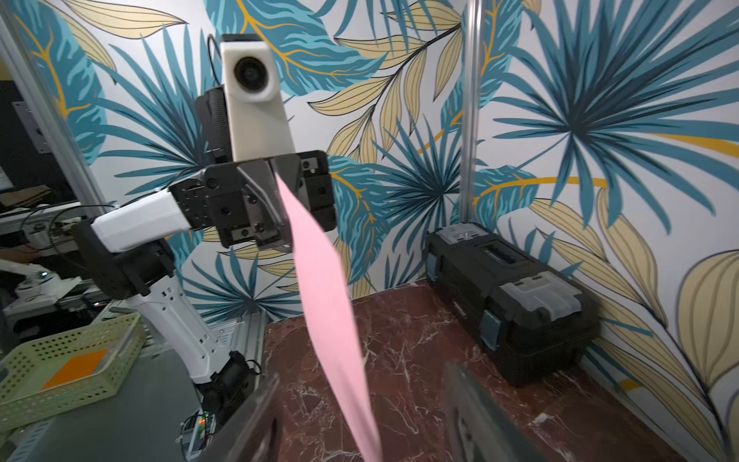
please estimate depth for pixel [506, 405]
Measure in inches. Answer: 21.0 inches.
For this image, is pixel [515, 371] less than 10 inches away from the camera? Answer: No
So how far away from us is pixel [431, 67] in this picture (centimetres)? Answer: The camera is 71.5 centimetres from pixel [431, 67].
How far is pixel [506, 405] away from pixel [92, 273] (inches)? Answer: Best guess: 30.4 inches.
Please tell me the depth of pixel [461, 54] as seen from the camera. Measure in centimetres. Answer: 72.3 centimetres, roughly.
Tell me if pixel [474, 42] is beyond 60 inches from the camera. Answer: No
